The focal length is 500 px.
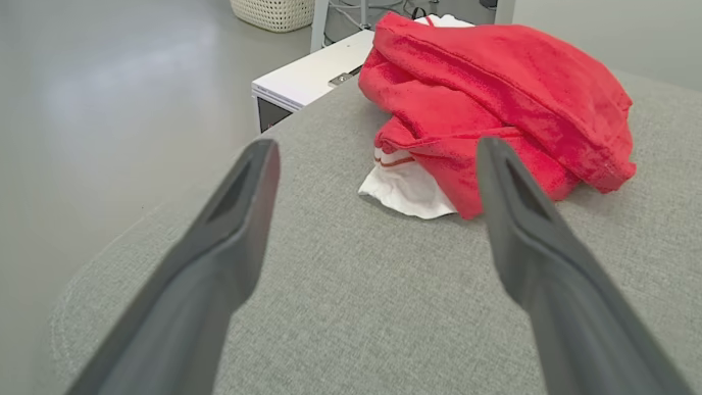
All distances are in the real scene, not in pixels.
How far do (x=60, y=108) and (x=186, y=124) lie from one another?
1.142 ft

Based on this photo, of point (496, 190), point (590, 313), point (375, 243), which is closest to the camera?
point (590, 313)

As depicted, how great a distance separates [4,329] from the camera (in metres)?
0.77

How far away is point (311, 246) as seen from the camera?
1.020 feet

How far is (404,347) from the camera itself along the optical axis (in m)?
0.26

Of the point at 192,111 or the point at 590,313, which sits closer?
the point at 590,313

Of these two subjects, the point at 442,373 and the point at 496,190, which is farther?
the point at 442,373

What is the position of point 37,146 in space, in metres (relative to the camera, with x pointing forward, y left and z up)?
(1.106, 0.702, 0.114)

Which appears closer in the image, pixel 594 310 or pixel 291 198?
pixel 594 310

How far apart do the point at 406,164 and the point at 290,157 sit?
0.10m

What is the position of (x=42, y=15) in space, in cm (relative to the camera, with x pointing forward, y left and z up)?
(173.2, 112.9, 65.9)

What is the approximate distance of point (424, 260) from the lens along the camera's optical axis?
0.29 metres

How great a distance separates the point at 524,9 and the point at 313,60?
1.334 feet

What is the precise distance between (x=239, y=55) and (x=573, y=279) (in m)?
1.48

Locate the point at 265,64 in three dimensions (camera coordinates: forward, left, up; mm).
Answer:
(1378, 242, 377)

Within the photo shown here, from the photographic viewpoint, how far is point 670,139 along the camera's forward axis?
374 millimetres

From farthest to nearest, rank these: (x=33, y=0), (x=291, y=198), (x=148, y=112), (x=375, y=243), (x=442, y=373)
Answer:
(x=33, y=0), (x=148, y=112), (x=291, y=198), (x=375, y=243), (x=442, y=373)

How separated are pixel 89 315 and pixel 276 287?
11.2cm

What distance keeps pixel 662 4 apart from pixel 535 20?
185 millimetres

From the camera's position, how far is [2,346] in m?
0.74

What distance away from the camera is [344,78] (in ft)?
2.95

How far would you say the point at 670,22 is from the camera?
0.63 meters

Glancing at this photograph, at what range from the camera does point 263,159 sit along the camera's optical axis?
97 millimetres
